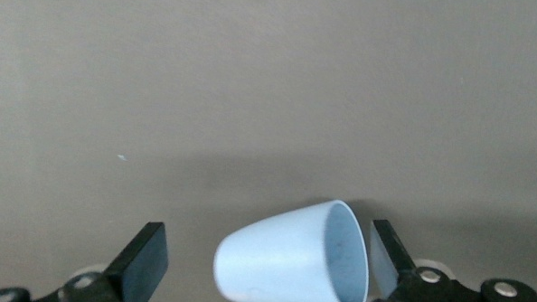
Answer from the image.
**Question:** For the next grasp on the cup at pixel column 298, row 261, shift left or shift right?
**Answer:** right

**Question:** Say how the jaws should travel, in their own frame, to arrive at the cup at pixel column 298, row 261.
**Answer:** 1.5 cm to the right / 4.3 cm down / 6.3 cm forward

